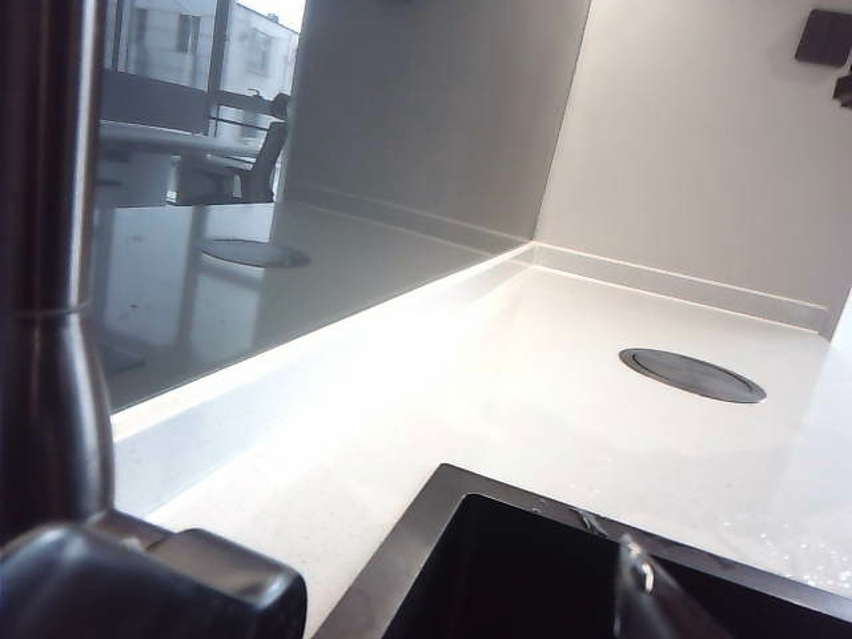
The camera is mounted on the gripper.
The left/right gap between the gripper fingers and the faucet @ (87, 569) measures 0.03 m left.
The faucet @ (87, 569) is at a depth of 0.07 m.
